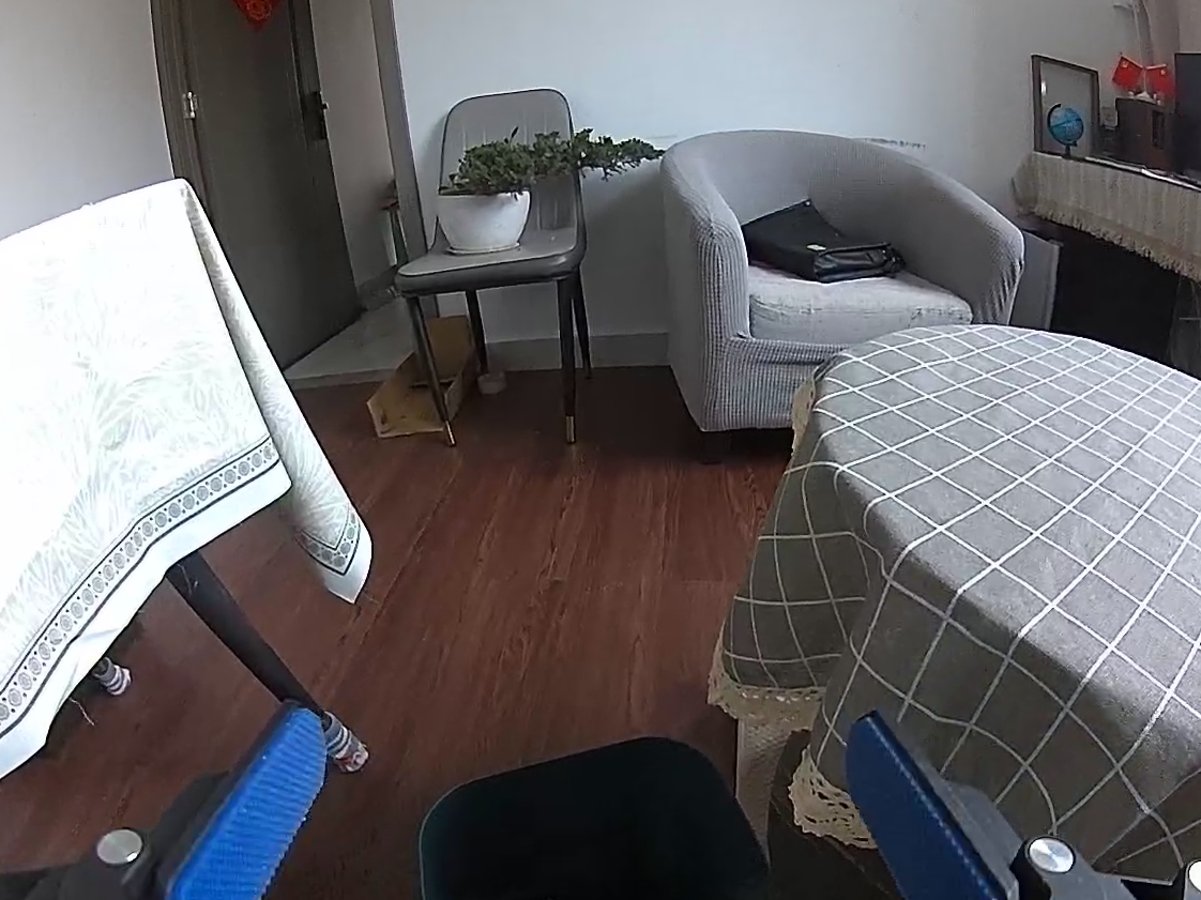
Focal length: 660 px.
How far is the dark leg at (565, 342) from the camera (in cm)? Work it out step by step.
Physical size ≈ 36.9 cm
Opposite edges: (564, 278), (568, 442)
Size in the image = √((568 - 564)² + (442 - 278)²) = 164 px
Depth = focal length · physical size / size in the image = 660 · 36.9 / 164 = 148.5 cm
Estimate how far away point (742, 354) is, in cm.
114.8
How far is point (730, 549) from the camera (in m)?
1.11
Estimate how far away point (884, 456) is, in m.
0.32
